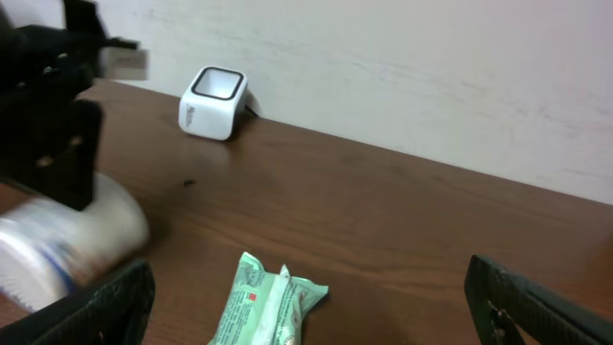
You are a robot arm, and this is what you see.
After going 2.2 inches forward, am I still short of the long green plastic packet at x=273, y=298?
Yes.
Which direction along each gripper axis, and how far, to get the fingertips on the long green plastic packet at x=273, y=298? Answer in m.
In the end effector's own frame, reaching the long green plastic packet at x=273, y=298 takes a move of 0.024 metres to the left, 0.115 metres down and 0.103 metres forward.
